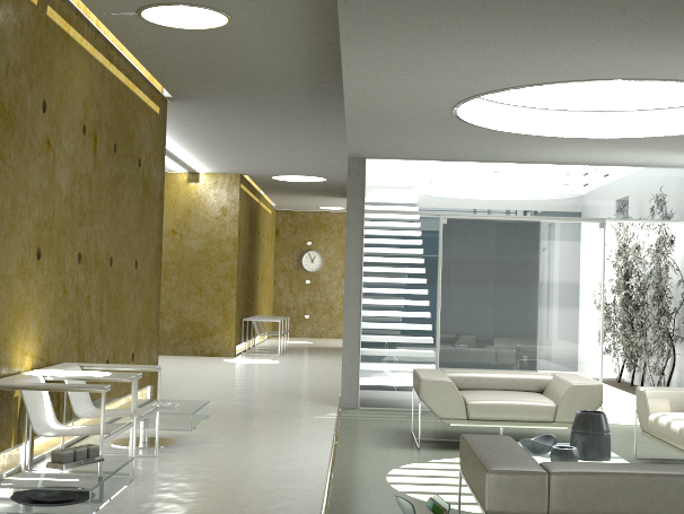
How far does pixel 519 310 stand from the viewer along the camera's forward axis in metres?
10.7

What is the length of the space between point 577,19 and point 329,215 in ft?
68.3

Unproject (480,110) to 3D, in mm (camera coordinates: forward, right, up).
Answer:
(8523, 1179, 1251)

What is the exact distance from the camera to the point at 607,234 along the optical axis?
15056 mm

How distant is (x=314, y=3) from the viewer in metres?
7.18

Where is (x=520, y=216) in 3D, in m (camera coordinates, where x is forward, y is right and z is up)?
(10.74, 1.93, 0.44)

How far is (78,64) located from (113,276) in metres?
2.07

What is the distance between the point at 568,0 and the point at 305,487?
338 centimetres

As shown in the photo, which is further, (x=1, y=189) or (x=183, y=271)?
(x=183, y=271)

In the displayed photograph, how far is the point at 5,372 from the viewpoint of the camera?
6234mm

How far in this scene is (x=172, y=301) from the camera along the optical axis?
1799 cm

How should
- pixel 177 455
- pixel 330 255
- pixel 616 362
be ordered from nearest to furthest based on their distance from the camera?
pixel 177 455 < pixel 616 362 < pixel 330 255

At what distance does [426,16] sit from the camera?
5225 mm

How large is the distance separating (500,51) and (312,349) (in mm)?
15434

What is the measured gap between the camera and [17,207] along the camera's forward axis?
6.38 m

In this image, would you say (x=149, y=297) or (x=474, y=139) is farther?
(x=149, y=297)

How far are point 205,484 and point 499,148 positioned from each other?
193 inches

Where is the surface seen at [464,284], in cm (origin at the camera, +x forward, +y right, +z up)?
(1075, 132, -29)

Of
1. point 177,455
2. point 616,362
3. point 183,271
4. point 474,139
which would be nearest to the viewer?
point 177,455

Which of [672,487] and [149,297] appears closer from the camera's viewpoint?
[672,487]

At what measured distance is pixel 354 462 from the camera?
24.1ft

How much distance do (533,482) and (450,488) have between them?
8.62ft

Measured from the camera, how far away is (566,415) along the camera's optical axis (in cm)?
798
